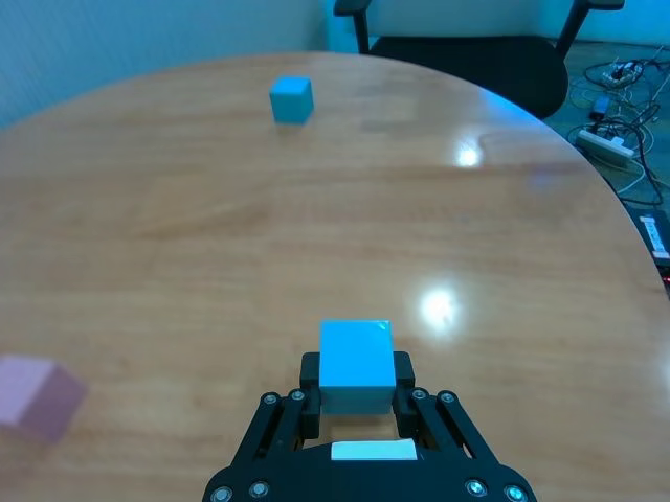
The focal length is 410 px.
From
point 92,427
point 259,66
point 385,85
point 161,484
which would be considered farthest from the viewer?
point 259,66

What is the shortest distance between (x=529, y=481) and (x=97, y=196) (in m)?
0.349

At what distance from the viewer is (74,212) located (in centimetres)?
32.2

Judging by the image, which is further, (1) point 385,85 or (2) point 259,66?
(2) point 259,66

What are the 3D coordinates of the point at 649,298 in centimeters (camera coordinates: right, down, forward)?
(17.5, 2.4, 22.3)

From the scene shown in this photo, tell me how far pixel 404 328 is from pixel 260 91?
1.031 ft

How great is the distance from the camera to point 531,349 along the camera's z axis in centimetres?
21.0

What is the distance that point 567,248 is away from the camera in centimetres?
25.2

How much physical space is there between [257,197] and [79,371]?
163mm

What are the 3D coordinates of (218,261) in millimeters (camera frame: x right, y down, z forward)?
(-74, 4, 272)

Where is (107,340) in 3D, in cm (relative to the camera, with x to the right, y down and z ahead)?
(-13.0, 5.0, 23.8)

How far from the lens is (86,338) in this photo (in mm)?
240

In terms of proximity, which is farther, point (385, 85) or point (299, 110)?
point (385, 85)

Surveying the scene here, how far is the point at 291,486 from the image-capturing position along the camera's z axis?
0.318ft

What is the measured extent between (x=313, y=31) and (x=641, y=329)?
3.856 ft

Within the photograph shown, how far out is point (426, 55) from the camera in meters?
1.193

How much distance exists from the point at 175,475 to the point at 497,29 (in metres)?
1.406

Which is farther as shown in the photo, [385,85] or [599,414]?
[385,85]

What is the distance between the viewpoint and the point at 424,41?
126.0 centimetres

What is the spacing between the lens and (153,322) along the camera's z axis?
24.3 centimetres

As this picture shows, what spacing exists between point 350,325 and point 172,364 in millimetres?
111

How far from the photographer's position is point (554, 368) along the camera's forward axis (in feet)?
0.663

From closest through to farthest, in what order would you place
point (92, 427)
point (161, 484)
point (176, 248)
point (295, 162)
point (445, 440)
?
point (445, 440) < point (161, 484) < point (92, 427) < point (176, 248) < point (295, 162)
